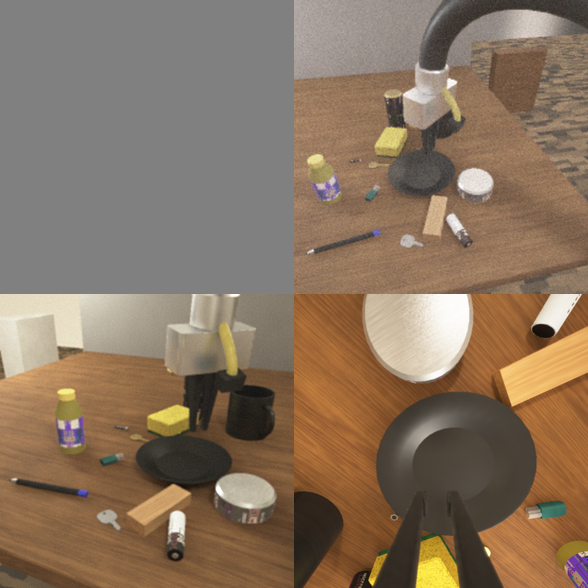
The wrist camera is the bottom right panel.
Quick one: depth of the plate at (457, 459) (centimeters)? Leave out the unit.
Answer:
17.9
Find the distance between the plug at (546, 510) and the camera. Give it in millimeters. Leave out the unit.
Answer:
193
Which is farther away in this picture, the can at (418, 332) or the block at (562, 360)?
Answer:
block
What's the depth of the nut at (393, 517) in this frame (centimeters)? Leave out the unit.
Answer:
20.3
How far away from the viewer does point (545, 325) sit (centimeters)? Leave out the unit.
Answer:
13.1
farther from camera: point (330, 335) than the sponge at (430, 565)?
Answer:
No.
